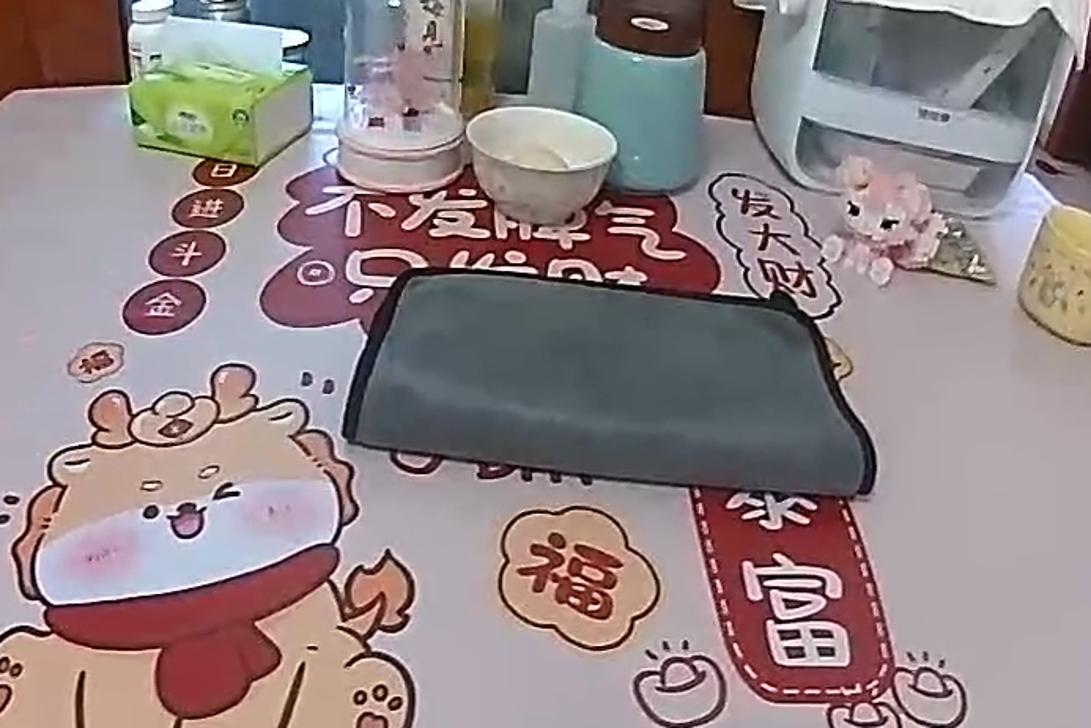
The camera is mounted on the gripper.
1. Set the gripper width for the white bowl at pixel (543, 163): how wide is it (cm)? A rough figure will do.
Just about 10 centimeters.
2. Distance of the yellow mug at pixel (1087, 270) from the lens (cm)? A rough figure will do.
Around 62 centimeters.
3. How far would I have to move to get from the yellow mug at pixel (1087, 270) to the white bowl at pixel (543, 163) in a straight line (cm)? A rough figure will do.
Approximately 44 centimeters.
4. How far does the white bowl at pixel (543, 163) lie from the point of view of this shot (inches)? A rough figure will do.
28 inches from the camera.
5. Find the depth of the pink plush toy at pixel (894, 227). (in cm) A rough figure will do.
Roughly 67 centimeters from the viewpoint.
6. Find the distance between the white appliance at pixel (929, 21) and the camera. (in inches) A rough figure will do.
27 inches, roughly.
